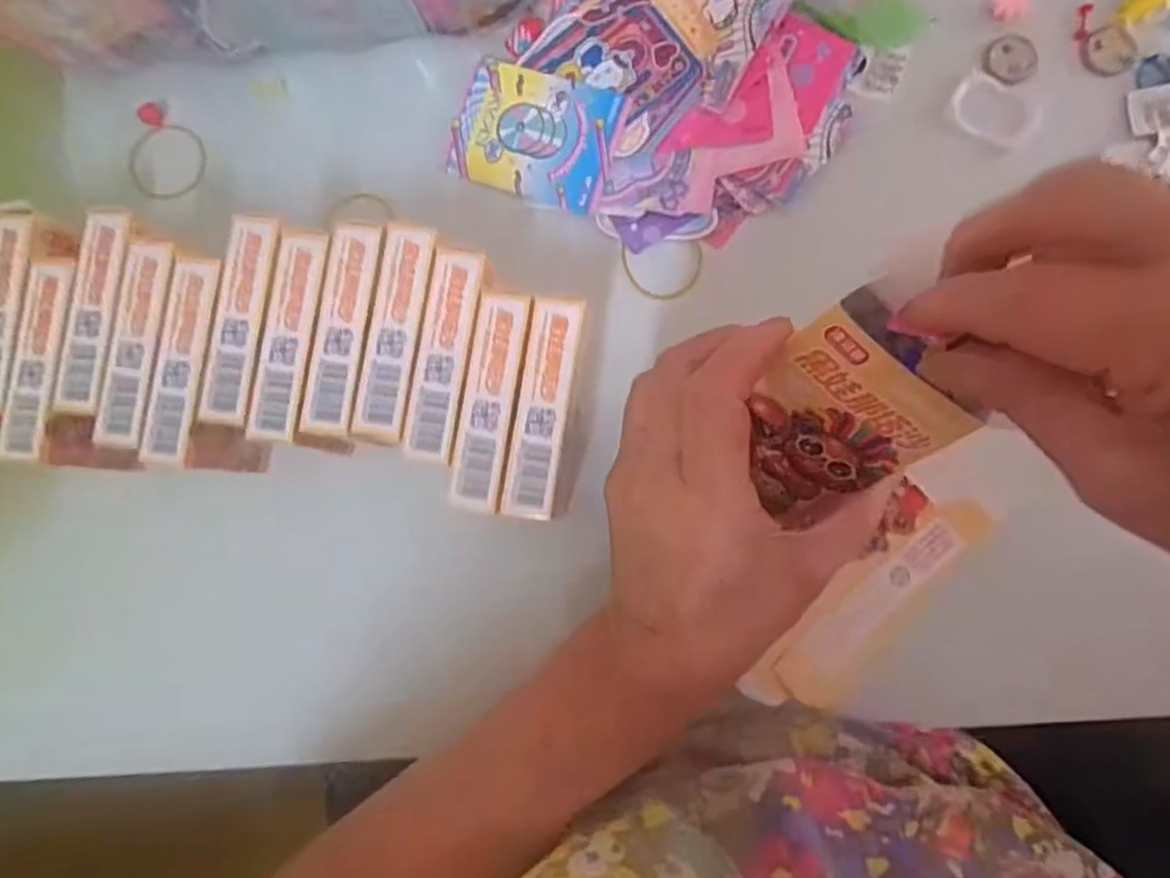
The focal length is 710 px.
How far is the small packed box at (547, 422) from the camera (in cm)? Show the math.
Edges: (561, 299), (524, 519)
Physical size ~ 9.9 cm
Apparent size = sqrt((561 - 524)**2 + (519 - 299)**2) = 223 px
Distance = focal length * physical size / apparent size = 710 * 9.9 / 223 = 31.5 cm
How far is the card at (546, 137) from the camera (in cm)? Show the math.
Edges: (453, 123), (604, 168)
Physical size ~ 7.9 cm
Apparent size = sqrt((604 - 453)**2 + (168 - 123)**2) = 158 px
Distance = focal length * physical size / apparent size = 710 * 7.9 / 158 = 35.5 cm
